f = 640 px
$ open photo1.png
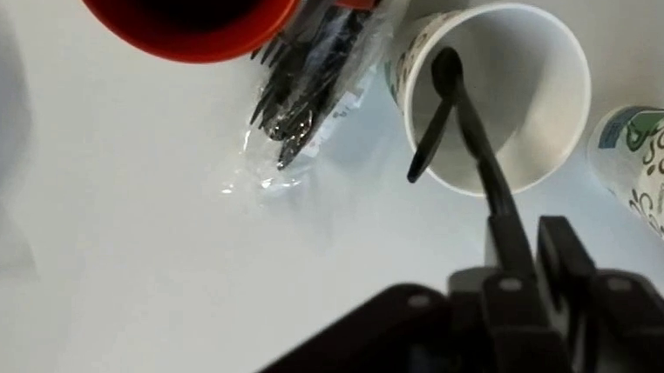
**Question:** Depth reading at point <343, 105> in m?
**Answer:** Maybe 0.363 metres.

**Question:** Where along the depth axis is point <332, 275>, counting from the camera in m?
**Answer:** Point <332, 275> sits about 0.421 metres away.

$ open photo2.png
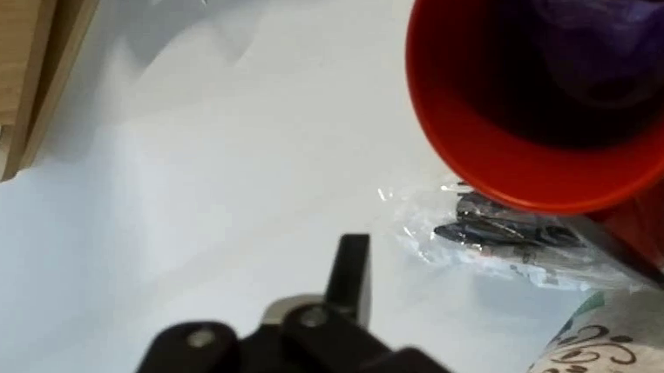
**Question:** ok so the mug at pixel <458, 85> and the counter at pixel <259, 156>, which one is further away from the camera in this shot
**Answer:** That would be the counter.

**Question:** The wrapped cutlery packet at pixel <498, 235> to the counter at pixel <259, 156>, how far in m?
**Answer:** That's roughly 0.155 metres.

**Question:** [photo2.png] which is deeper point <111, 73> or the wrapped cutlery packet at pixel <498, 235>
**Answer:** Point <111, 73> is further.

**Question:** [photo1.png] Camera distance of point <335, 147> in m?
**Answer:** Depth: 0.391 metres.

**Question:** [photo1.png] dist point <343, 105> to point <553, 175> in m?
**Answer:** About 0.159 metres.

